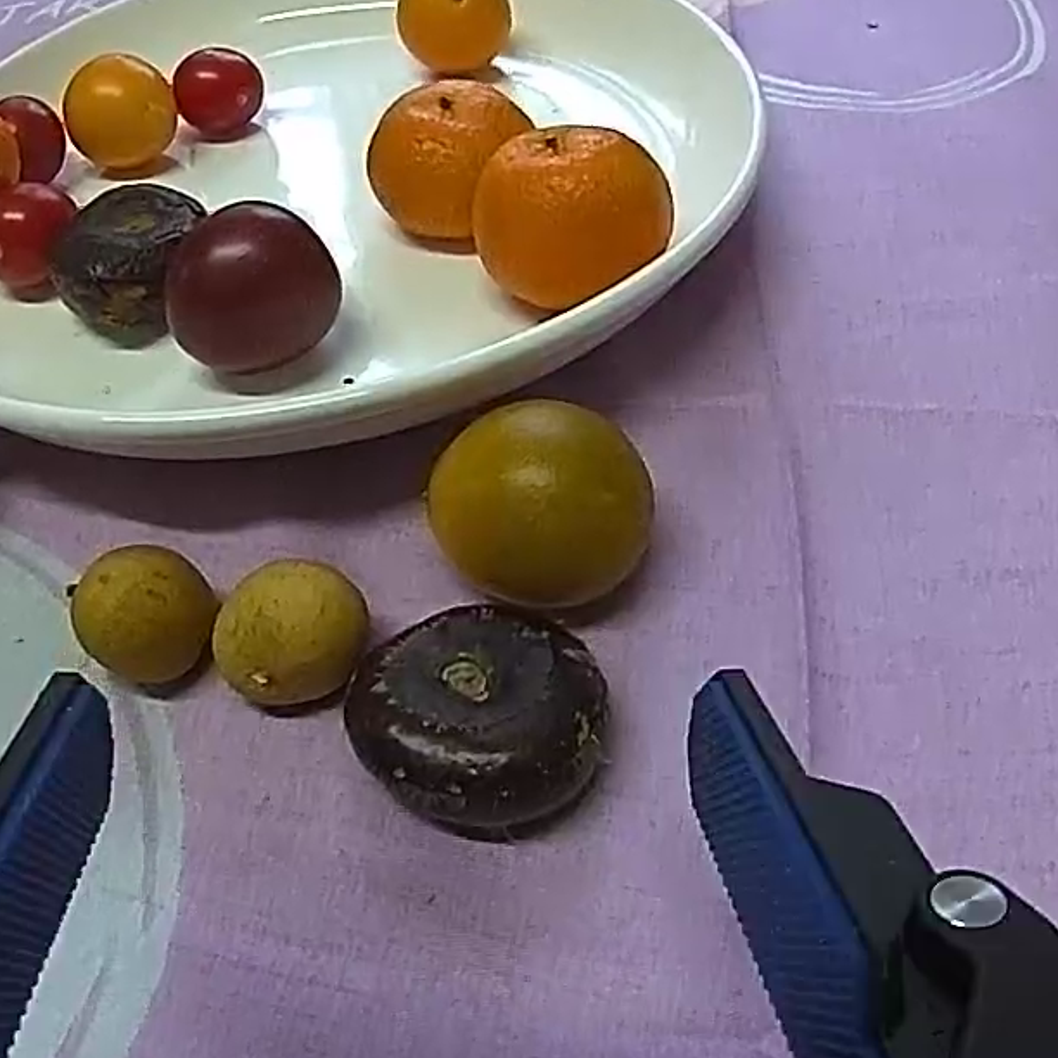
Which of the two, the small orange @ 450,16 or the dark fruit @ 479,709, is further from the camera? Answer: The small orange
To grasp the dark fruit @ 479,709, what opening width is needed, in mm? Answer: 39 mm
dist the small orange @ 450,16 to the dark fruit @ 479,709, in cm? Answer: 22.2 cm
